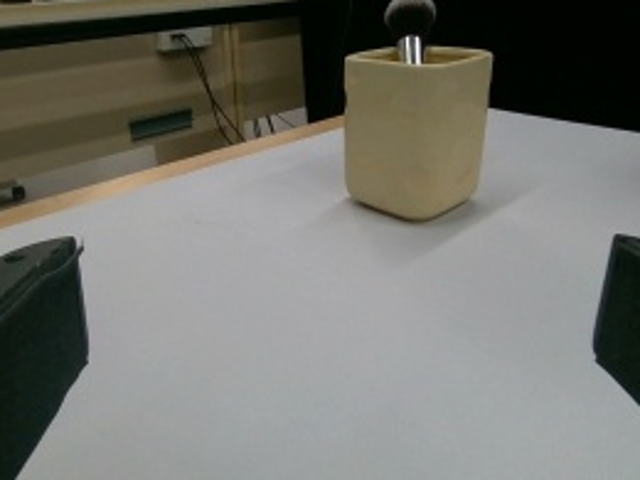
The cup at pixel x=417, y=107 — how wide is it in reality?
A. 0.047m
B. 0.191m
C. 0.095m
C
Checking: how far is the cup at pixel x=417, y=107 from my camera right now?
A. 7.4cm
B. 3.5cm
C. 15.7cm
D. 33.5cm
D
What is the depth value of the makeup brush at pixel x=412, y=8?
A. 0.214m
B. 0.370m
B
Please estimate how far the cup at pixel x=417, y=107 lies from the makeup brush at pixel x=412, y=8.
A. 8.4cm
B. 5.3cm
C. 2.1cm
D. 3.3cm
A
